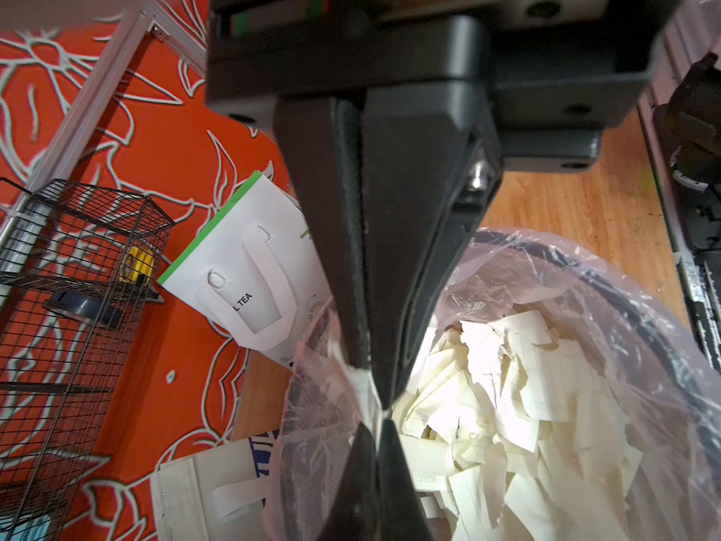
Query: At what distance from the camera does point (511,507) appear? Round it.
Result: 0.19 metres.
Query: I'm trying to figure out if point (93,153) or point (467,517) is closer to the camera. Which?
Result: Point (467,517).
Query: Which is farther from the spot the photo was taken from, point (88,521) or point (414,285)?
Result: Point (88,521).
